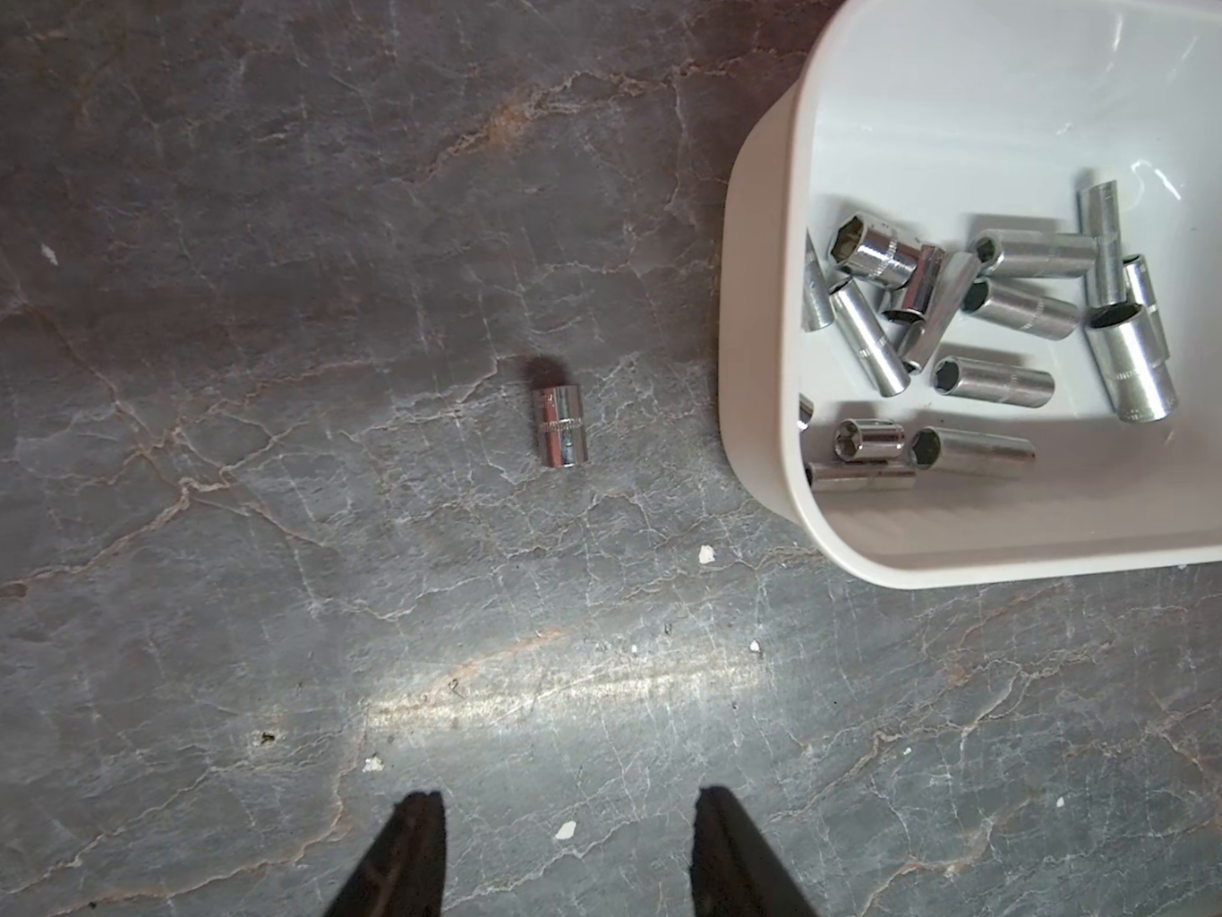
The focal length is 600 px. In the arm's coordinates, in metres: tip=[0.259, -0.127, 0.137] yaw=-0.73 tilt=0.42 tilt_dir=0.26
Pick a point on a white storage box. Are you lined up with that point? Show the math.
White storage box: at (994, 84)
Where the gripper would land: (483, 582)
Error right in the picture ≈ 0.182 m
Error up in the picture ≈ 0.166 m
Picture right, in the arm's axes = (cos(yaw), sin(yaw)) = (cos(-0.73), sin(-0.73)) = (0.745, -0.667)
Picture up, in the arm's axes = (-sin(yaw), cos(yaw)) = (0.667, 0.745)
Move = error right · picture right + error up · picture up = 0.182 · (0.745, -0.667) + 0.166 · (0.667, 0.745) = (0.246, 0.002) m
New position = tip + move = (0.259, -0.127) + (0.246, 0.002) = (0.505, -0.125) m
Length of the move = √(0.246² + 0.002²) = 0.246 m
Lined up (within 0.02 m)? 0.246 ≥ 0.02, so no
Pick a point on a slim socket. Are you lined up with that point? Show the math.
Slim socket: at (969, 379)
Where the gripper would land: (483, 582)
Error right in the picture ≈ 0.195 m
Error up in the picture ≈ 0.069 m
Picture right, in the arm's axes = (cos(yaw), sin(yaw)) = (cos(-0.73), sin(-0.73)) = (0.745, -0.667)
Picture up, in the arm's axes = (-sin(yaw), cos(yaw)) = (0.667, 0.745)
Move = error right · picture right + error up · picture up = 0.195 · (0.745, -0.667) + 0.069 · (0.667, 0.745) = (0.191, -0.079) m
New position = tip + move = (0.259, -0.127) + (0.191, -0.079) = (0.450, -0.206) m
Length of the move = √(0.191² + (-0.079)²) = 0.207 m
Lined up (within 0.02 m)? 0.207 ≥ 0.02, so no
